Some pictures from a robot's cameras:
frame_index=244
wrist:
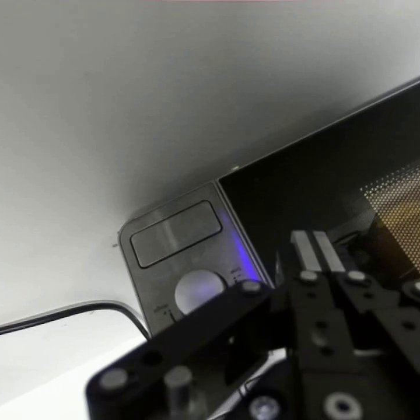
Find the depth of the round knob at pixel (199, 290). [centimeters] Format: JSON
{"value_cm": 24}
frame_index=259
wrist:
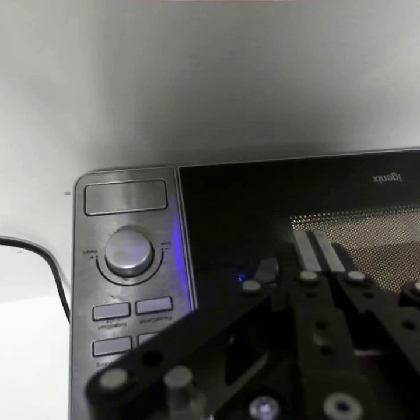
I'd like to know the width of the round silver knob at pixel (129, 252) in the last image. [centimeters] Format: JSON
{"value_cm": 3}
